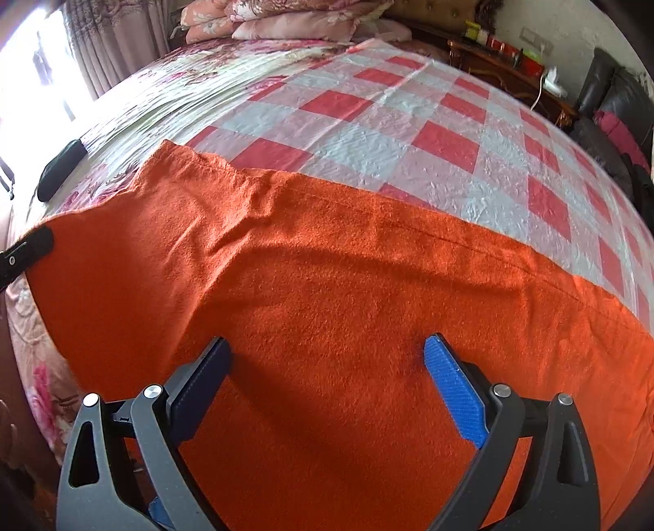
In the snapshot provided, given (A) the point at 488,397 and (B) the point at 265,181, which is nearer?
(A) the point at 488,397

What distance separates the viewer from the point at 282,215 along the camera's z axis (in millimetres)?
137

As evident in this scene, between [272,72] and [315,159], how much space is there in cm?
59.4

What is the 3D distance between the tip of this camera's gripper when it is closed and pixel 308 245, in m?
0.051

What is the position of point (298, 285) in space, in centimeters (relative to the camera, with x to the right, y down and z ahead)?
(-1.5, 0.7, 12.2)

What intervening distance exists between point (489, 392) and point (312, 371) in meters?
0.075

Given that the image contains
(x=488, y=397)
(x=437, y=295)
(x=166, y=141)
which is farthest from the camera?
(x=166, y=141)

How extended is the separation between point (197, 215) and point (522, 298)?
206 mm

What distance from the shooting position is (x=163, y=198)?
0.155m

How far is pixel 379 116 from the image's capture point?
7.76 inches

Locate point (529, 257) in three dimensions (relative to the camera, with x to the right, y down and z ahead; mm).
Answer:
(127, -9, 122)

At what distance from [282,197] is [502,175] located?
0.184 m

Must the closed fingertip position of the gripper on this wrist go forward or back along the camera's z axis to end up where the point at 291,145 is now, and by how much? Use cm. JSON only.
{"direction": "forward", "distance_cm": 4.8}

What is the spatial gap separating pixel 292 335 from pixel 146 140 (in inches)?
23.45

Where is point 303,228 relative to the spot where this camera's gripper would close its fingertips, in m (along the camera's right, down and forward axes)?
(-0.015, -0.060, 0.004)

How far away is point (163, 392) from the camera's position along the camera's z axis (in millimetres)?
64

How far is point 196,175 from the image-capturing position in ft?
0.530

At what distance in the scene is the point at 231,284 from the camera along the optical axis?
122 millimetres

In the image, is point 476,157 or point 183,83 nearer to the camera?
point 476,157

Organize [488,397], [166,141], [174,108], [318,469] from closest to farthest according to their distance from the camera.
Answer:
[488,397] < [318,469] < [166,141] < [174,108]

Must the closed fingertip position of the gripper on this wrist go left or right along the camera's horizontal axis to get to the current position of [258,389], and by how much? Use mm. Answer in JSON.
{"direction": "left", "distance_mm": 33}

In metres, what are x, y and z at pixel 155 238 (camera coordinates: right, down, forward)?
(-0.116, -0.022, 0.139)

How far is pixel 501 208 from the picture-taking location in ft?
0.500

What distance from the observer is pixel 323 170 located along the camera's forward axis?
0.164m

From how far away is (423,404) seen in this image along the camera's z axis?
0.100m

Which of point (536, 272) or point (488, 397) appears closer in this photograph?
point (488, 397)

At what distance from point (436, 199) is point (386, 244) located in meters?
0.060
